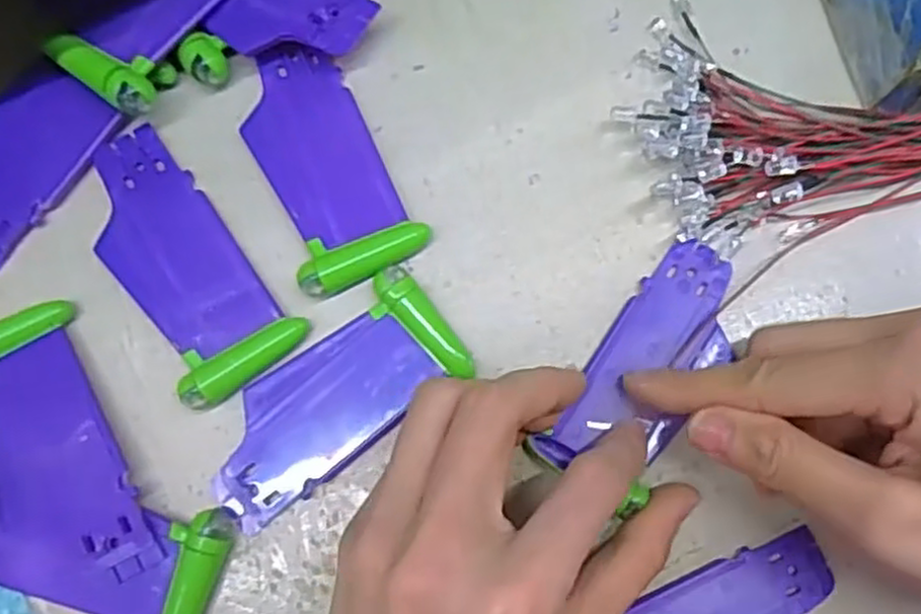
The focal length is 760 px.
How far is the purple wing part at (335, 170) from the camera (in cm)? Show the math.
Edge pixels: (264, 55), (374, 278)
Actual span ≈ 8.2 cm
Span in the image = sqrt((374 - 264)^2 + (278 - 55)^2) = 249 px
Depth = focal length * actual span / span in the image = 760 * 8.2 / 249 = 25.0 cm
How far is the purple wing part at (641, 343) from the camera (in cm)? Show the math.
Edge pixels: (715, 250), (558, 468)
Actual span ≈ 8.8 cm
Span in the image = sqrt((715 - 558)^2 + (468 - 250)^2) = 269 px
Depth = focal length * actual span / span in the image = 760 * 8.8 / 269 = 24.9 cm
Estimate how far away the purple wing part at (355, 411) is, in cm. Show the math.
Edge pixels: (216, 494), (449, 326)
Actual span ≈ 9.2 cm
Span in the image = sqrt((449 - 216)^2 + (494 - 326)^2) = 287 px
Depth = focal length * actual span / span in the image = 760 * 9.2 / 287 = 24.4 cm
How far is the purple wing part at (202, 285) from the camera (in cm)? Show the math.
Edge pixels: (97, 151), (270, 368)
Actual span ≈ 8.9 cm
Span in the image = sqrt((270 - 97)^2 + (368 - 151)^2) = 278 px
Depth = focal length * actual span / span in the image = 760 * 8.9 / 278 = 24.3 cm
